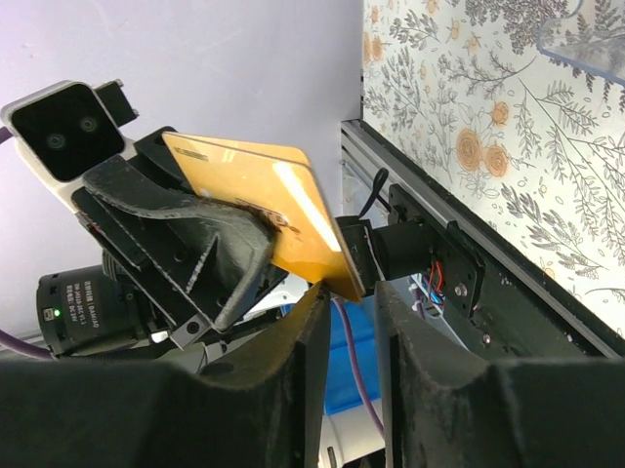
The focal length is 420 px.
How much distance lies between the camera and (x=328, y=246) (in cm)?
12.6

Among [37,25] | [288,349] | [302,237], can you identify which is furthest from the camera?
[37,25]

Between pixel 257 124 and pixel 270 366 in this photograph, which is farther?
pixel 257 124

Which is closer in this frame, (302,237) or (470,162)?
(302,237)

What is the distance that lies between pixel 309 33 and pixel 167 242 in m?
0.514

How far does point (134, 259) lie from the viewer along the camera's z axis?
0.698 ft

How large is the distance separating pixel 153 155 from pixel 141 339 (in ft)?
0.433

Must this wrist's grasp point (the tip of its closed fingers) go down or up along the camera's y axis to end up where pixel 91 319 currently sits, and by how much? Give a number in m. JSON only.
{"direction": "down", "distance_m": 0.032}

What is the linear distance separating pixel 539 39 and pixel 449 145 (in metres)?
0.144

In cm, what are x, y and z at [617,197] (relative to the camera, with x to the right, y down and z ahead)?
(18.7, -2.3, 24.0)

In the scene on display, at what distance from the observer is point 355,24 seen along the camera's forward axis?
630mm

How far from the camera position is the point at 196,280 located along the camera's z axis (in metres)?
0.197

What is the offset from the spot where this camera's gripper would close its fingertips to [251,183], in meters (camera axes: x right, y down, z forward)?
(-0.033, -0.036, -0.011)

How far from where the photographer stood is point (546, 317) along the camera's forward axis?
321mm

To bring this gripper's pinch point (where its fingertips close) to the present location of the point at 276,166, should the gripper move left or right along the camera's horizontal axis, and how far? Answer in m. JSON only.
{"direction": "left", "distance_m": 0.024}

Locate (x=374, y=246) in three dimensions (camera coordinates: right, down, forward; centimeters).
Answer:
(6.7, 1.3, 45.2)

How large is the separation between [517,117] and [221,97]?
1.495 ft

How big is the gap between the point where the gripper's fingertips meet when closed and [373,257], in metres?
0.291

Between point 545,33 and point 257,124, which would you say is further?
point 257,124

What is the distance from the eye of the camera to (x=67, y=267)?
2.376 feet

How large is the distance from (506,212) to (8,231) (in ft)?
2.270

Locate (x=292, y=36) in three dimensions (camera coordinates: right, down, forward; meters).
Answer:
(-0.028, -0.287, 0.620)

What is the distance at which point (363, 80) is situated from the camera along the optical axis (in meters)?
0.586

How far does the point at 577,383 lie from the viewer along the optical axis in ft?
0.102

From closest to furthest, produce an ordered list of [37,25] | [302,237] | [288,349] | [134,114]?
[288,349], [302,237], [134,114], [37,25]

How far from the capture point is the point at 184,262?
0.206 metres

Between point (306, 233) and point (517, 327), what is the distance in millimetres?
303
